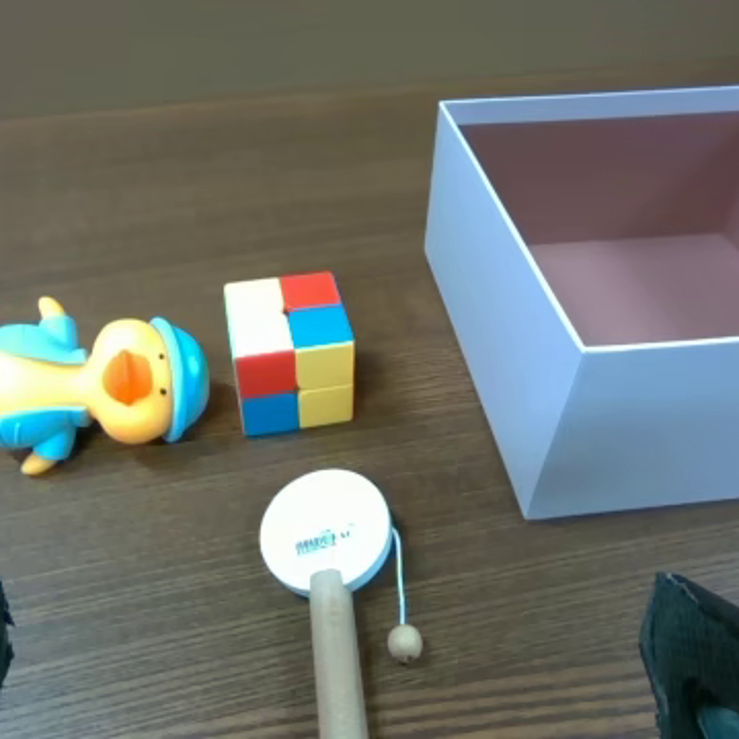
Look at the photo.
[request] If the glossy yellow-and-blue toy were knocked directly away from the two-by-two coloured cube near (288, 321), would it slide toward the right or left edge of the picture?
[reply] Left
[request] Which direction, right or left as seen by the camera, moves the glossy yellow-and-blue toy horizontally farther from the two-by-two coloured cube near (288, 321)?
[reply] Left
